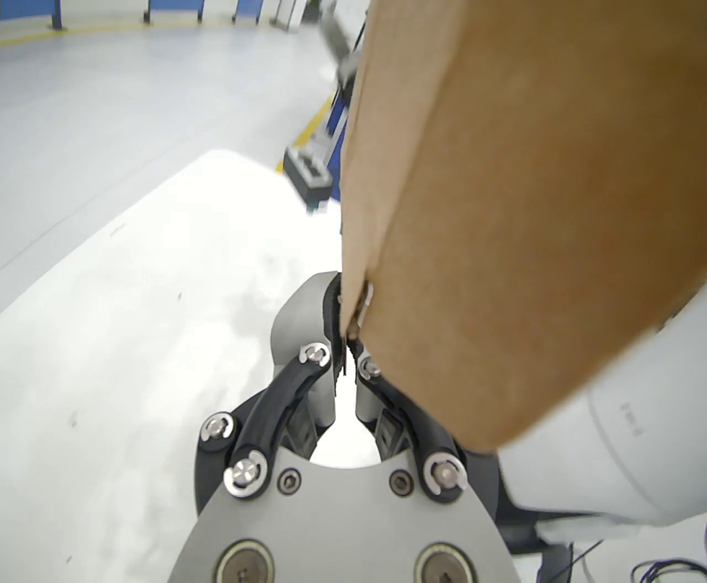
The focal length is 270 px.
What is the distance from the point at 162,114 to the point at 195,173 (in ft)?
6.941

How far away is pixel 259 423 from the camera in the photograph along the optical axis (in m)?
0.071

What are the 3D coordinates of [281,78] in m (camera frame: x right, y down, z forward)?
(-0.887, -3.130, 3.623)

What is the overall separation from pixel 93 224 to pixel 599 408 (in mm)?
1769

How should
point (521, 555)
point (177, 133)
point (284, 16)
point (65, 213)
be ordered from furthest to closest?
point (284, 16)
point (177, 133)
point (65, 213)
point (521, 555)

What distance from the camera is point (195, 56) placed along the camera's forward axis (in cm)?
291.3

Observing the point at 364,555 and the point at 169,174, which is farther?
the point at 169,174

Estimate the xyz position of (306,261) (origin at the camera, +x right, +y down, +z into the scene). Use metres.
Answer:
(-0.072, -0.070, 0.507)

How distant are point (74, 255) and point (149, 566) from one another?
0.361 metres

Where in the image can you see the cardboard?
(497, 221)

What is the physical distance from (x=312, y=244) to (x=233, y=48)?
16.467ft

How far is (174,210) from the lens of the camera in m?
0.442

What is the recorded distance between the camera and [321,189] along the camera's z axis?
0.285 meters

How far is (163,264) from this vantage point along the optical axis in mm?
374

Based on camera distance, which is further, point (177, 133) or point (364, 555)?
point (177, 133)

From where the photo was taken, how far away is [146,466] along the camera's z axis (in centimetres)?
23.7

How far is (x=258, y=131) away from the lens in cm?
238.4

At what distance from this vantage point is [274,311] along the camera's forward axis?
1.340ft
